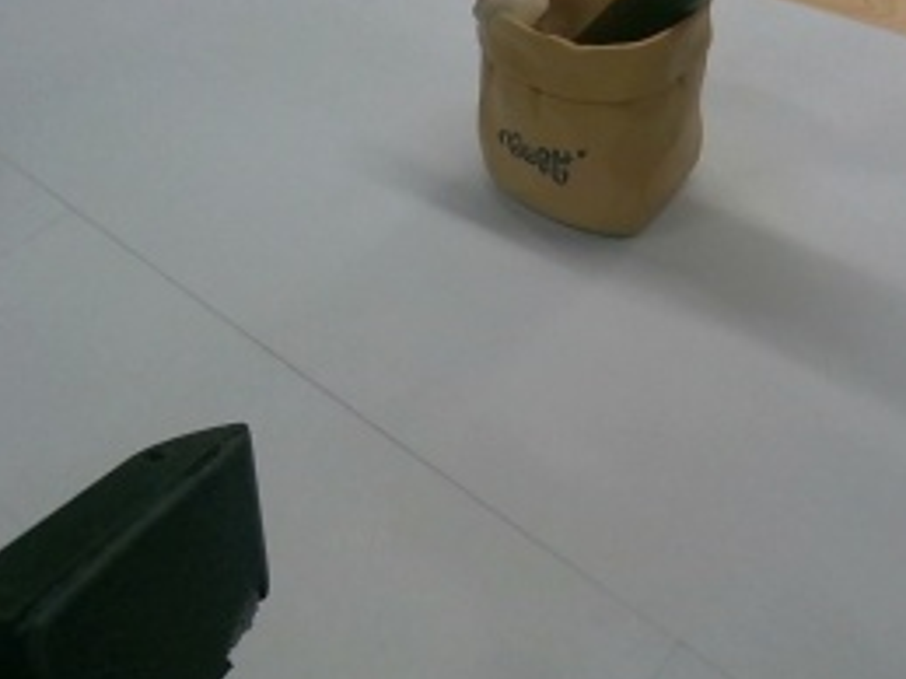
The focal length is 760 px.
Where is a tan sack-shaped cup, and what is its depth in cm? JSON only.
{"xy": [589, 106], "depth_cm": 24.1}
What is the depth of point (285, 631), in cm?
21.0
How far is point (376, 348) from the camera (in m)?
0.266
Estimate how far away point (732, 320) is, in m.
0.263
